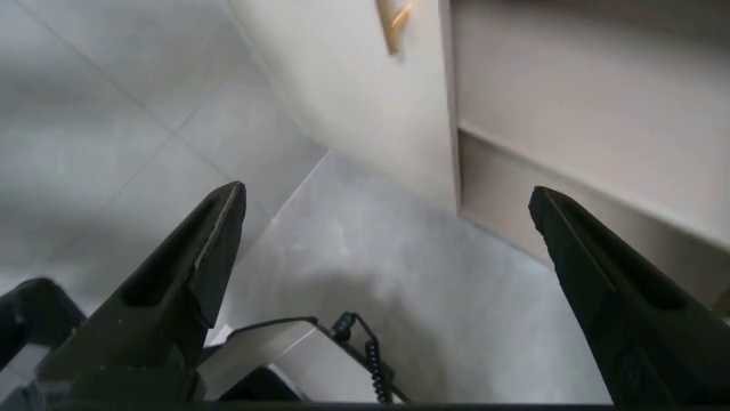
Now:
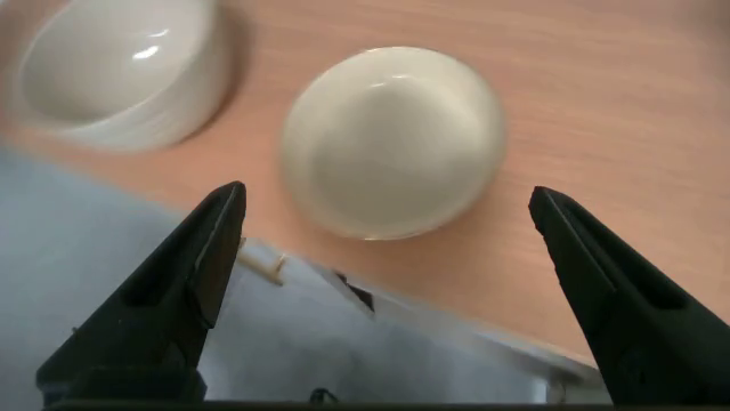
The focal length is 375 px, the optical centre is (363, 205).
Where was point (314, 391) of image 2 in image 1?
[345, 315]
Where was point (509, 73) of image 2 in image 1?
out of view
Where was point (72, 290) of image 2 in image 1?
[126, 120]
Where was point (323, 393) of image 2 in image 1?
[353, 320]
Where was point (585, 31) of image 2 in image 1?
out of view
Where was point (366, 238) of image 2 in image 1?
out of view
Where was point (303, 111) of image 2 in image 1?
out of view
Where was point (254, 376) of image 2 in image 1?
[287, 285]
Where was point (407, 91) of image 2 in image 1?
out of view
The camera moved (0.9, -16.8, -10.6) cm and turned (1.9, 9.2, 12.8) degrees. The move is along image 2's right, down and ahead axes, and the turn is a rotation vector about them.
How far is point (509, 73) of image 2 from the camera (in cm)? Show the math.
Match in image 1: out of view, so can't triangulate
Estimated depth ~ 24.1 cm
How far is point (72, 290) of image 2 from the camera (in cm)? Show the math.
Match in image 1: (126, 120)
Lens distortion: small
With the camera's turn undone = (126, 120) rotated by (-1.9, -9.2, -12.8) degrees = (19, 191)
Shift in y = 191 - 290 = -99 px
Pixels from centre = 191 - 205 = -14 px
Depth = (focal length * move down - pixels from centre * move ahead) / shift = (375 * (-16.8) - (-14) * (-10.6)) / (-99) = (-6300 - 148.4) / (-99) = -6448.4 / (-99) = 65.1 cm
